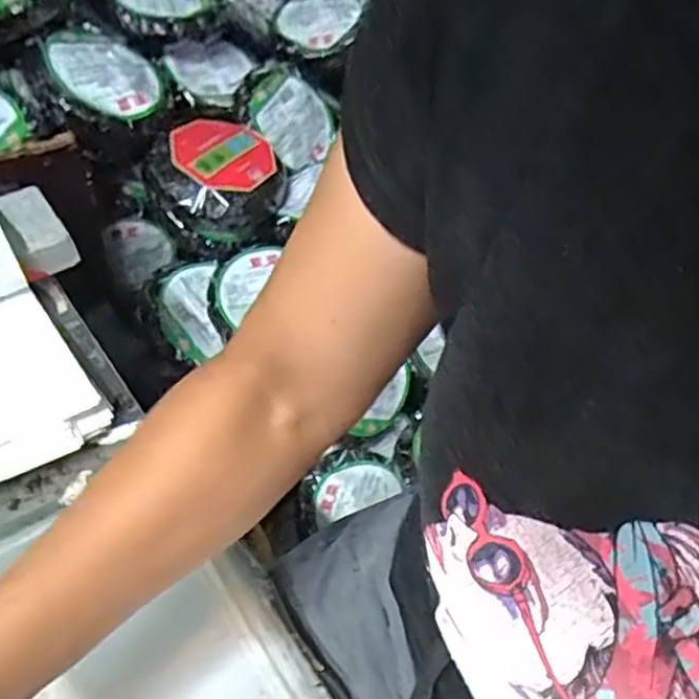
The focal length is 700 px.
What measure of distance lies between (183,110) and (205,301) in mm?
304

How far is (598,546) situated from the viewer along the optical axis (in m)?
0.228

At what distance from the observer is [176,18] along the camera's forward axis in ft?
3.815

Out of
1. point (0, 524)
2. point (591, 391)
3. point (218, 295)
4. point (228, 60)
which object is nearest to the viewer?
point (591, 391)

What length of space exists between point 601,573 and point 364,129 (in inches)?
7.11

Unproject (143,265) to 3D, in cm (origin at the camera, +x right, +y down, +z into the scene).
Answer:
(-32.3, -12.8, 115.6)

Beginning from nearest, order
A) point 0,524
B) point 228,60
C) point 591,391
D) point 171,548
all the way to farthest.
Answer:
point 591,391, point 171,548, point 0,524, point 228,60

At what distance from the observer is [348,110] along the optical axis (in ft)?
0.890

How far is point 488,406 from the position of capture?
250mm

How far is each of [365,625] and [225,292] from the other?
0.627 m

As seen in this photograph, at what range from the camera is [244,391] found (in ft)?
1.166

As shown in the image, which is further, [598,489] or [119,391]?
[119,391]

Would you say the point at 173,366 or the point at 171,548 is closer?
the point at 171,548

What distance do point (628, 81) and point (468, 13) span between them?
57mm

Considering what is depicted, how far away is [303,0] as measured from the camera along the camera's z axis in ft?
4.379

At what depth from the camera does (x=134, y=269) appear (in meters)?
1.148

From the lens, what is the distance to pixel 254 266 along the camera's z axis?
1027 millimetres

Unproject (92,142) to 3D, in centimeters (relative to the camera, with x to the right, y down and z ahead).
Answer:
(-35.7, -28.4, 104.8)

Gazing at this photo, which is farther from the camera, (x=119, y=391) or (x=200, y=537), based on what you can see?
(x=119, y=391)

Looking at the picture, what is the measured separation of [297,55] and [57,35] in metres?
0.370

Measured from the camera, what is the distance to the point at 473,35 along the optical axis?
0.724 feet

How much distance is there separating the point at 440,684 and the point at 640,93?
329mm

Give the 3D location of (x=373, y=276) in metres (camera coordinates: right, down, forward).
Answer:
(0.010, -0.030, 0.306)
